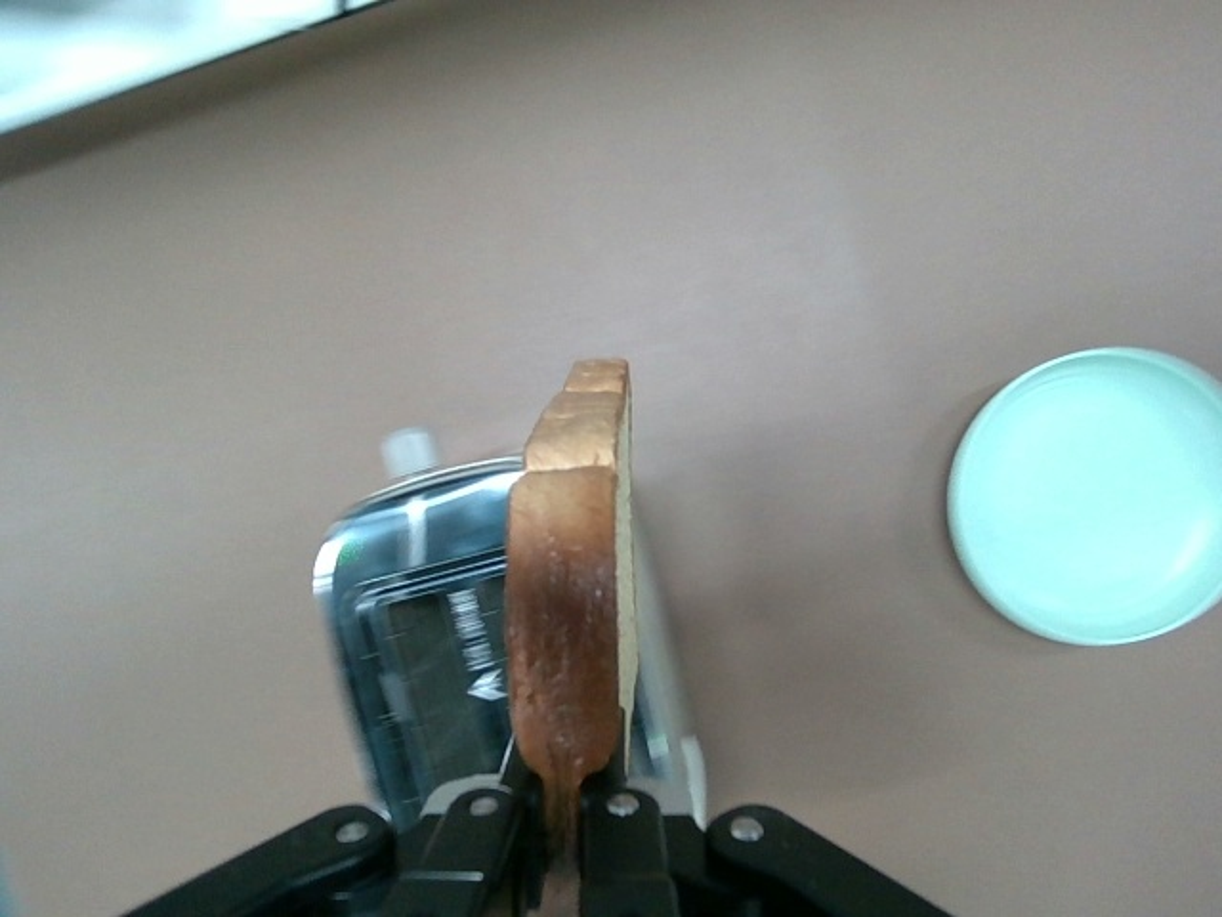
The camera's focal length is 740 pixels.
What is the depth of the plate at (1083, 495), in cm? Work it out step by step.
Actual span ≈ 19.8 cm
Edge pixels: (1084, 352), (1084, 642)
Span in pixels = 642 − 352 = 290 px
Depth = focal length × actual span ÷ span in pixels = 740 × 19.8 ÷ 290 = 50.5 cm
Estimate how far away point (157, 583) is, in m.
0.577
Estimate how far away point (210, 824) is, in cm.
58.2
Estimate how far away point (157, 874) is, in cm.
58.8
